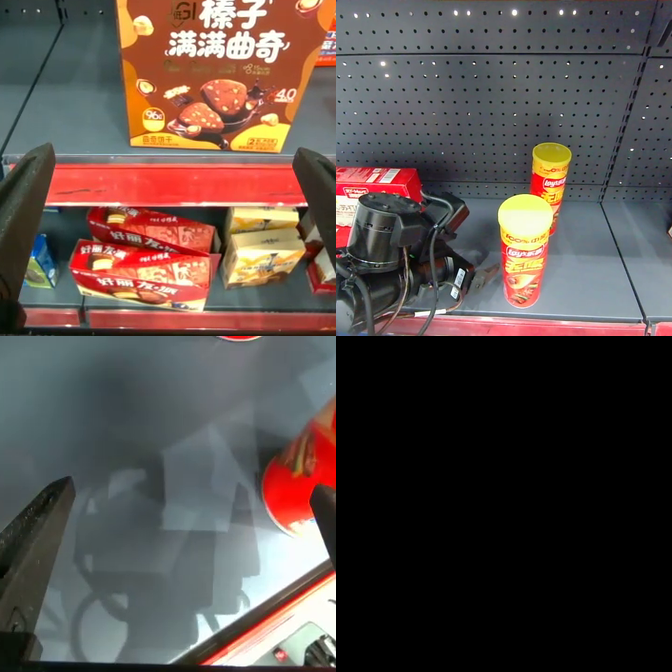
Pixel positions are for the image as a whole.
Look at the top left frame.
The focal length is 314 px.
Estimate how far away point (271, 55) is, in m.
0.206
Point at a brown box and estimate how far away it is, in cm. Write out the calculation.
Pixel: (218, 70)
Edge pixels: (122, 73), (311, 73)
Size in the image = 311 − 122 = 189 px
True size ≈ 13.1 cm
Depth = focal length × true size / size in the image = 314 × 13.1 / 189 = 21.8 cm
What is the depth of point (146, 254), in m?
0.527
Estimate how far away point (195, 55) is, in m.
0.210
